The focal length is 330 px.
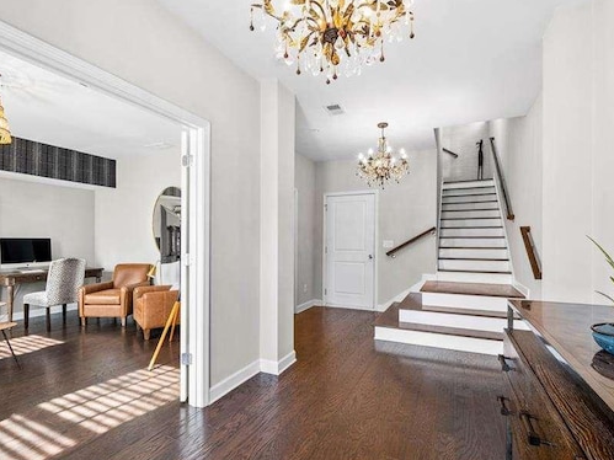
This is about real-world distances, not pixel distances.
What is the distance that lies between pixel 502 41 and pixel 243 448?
3464 millimetres

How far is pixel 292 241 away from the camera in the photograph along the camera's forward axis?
3.55 m

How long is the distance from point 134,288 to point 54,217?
243 centimetres

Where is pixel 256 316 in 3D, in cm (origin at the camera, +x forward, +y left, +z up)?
(324, 49, -84)

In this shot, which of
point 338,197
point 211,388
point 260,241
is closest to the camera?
point 211,388

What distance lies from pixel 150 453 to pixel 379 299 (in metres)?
4.74

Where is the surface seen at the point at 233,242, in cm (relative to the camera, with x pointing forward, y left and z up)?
(291, 65, -11)

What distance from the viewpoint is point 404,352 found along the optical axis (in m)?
3.78

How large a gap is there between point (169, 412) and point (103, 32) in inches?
100

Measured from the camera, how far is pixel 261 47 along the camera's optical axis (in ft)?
8.74

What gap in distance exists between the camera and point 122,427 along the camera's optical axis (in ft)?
7.57

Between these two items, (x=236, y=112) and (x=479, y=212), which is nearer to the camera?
(x=236, y=112)

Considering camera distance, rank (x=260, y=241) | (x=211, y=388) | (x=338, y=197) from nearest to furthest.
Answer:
1. (x=211, y=388)
2. (x=260, y=241)
3. (x=338, y=197)

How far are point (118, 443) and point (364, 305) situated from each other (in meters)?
4.72

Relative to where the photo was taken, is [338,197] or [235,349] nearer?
[235,349]

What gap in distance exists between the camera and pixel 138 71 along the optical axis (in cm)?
203

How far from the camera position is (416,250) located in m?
6.02

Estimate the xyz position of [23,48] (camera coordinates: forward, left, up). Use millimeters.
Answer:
(1473, 1272, 817)

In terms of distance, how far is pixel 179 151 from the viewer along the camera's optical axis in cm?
562

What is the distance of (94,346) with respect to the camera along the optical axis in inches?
161

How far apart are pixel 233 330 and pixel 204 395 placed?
54cm

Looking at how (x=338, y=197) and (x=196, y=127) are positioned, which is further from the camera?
(x=338, y=197)

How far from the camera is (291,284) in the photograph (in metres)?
3.50
